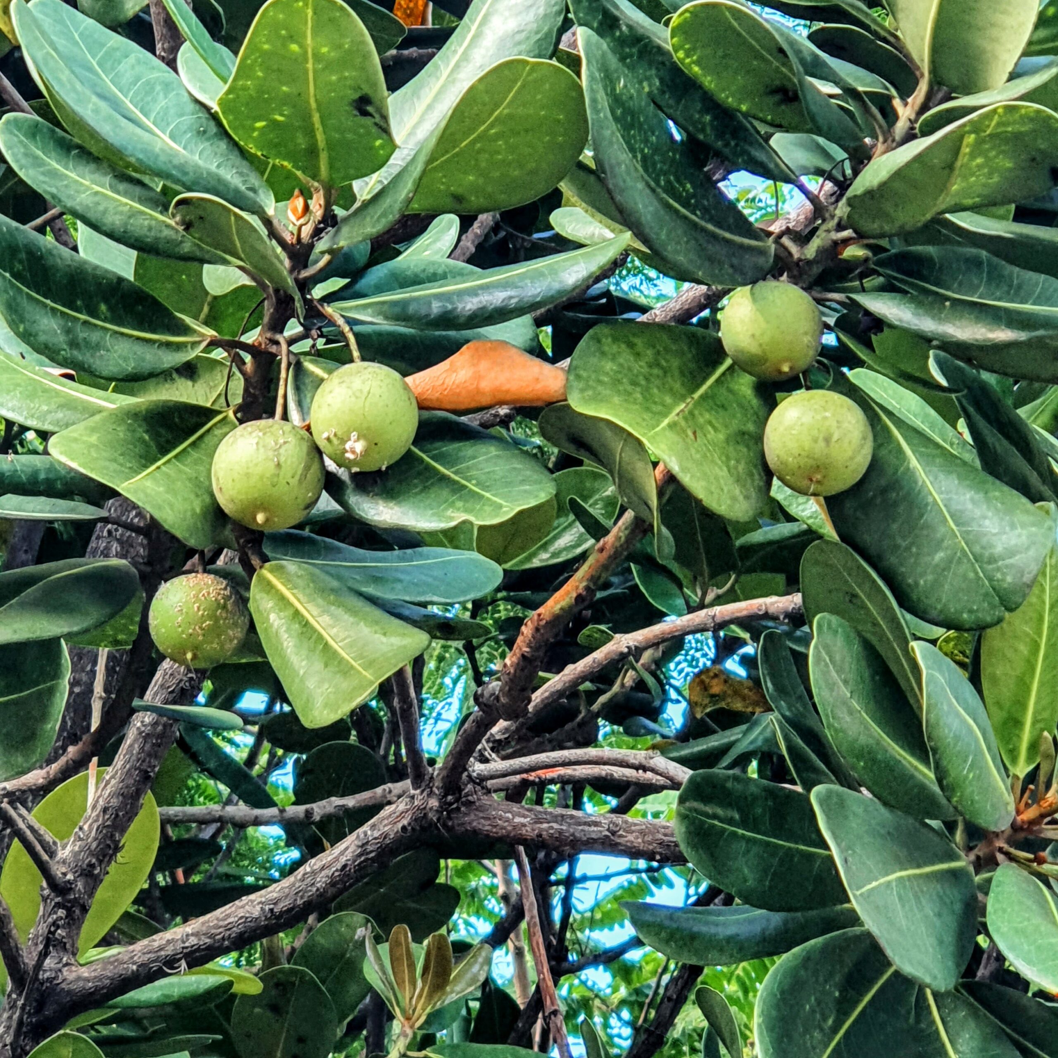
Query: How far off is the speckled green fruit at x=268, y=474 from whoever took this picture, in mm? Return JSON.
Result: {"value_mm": 596}
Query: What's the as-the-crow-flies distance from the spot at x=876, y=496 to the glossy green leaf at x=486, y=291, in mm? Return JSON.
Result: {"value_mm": 147}
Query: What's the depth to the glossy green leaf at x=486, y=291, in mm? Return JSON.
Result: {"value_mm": 631}
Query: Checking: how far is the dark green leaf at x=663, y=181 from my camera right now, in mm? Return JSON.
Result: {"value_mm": 611}
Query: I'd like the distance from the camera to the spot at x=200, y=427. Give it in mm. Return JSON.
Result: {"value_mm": 641}
